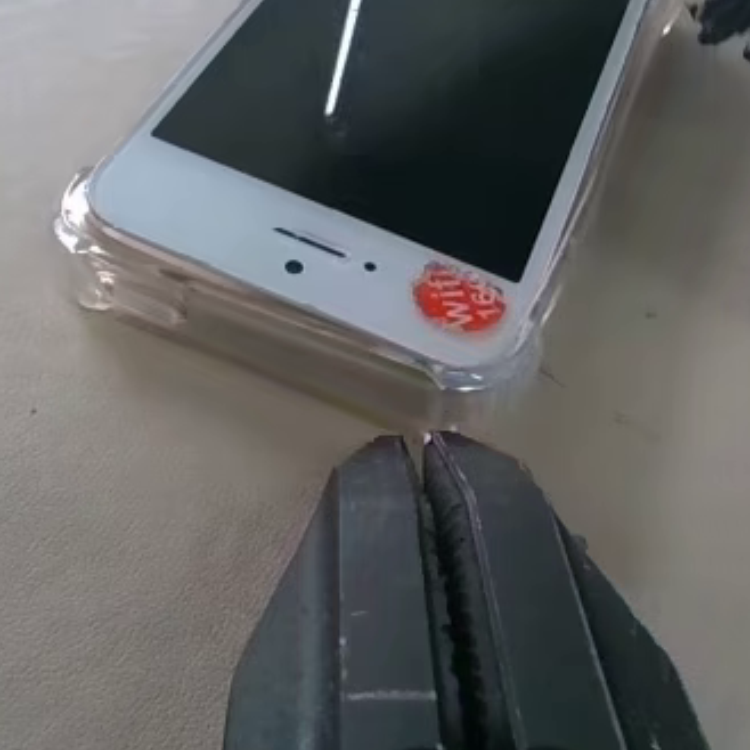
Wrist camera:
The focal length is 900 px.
Prompt: In relation to the case seen at (121, 279), is the white smartphone right or left in the image? Format: JSON
Response: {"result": "right"}

Prompt: Which way must the case seen at (121, 279) move to reach the round red sticker, left or right? Format: JSON
Response: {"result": "right"}

